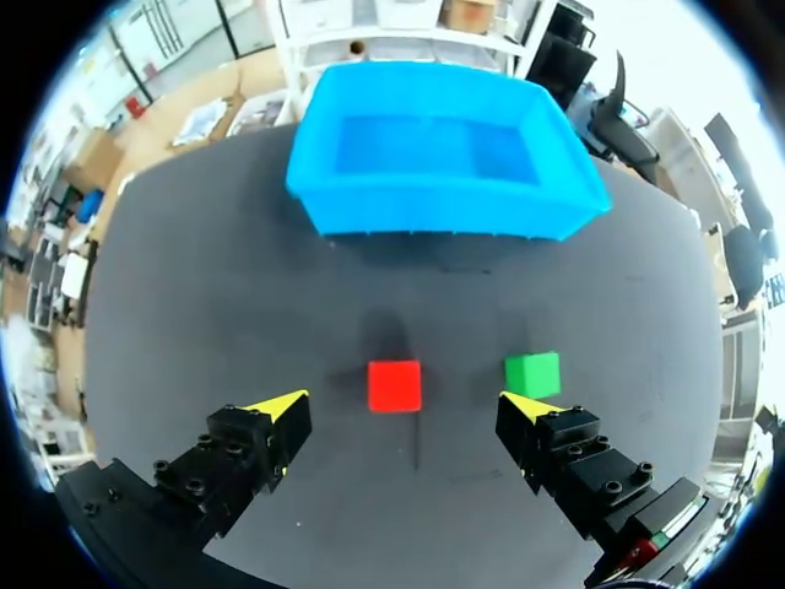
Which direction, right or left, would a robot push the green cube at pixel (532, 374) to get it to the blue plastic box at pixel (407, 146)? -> Left
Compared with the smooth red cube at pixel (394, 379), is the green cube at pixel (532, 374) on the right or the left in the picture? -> Right
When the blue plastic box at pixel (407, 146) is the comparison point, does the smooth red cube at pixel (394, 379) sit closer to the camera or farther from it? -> Closer
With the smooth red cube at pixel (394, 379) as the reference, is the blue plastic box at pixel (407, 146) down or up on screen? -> Up
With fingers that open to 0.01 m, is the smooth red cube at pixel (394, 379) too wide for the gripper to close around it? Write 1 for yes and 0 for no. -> 1
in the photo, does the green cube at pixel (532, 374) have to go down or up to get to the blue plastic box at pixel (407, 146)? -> Up
